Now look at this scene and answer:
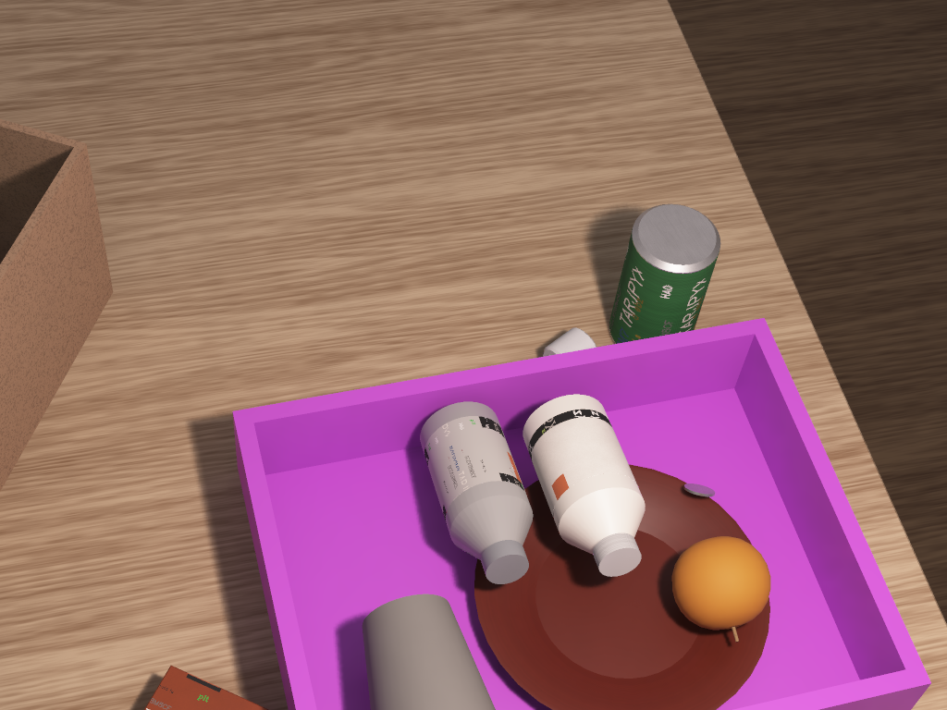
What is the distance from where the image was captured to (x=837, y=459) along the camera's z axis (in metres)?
1.192

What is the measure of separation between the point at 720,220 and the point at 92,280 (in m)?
0.520

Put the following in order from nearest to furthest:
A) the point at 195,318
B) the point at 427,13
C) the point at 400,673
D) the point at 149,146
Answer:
the point at 400,673 < the point at 195,318 < the point at 149,146 < the point at 427,13

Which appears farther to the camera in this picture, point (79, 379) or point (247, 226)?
point (247, 226)

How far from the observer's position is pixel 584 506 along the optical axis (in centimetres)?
105.0

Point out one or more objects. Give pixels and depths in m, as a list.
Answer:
- coin [699,490]: 1.127 m
- plate [618,620]: 1.091 m

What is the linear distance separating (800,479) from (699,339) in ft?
0.411

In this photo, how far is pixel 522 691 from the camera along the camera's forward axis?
1059 millimetres

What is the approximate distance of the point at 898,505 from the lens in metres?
2.229

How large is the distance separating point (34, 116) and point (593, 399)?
22.04 inches

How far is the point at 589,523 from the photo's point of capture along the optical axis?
1049 millimetres

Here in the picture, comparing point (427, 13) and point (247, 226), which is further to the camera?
point (427, 13)

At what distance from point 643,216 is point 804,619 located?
1.029 ft

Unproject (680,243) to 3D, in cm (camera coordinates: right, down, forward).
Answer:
(15.1, -8.2, 114.5)

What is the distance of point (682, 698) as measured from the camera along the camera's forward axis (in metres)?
1.051

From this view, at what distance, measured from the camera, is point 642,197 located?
52.44 inches

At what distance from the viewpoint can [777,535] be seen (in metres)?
1.145

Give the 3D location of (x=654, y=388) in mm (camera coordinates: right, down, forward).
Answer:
(137, 26, 1188)
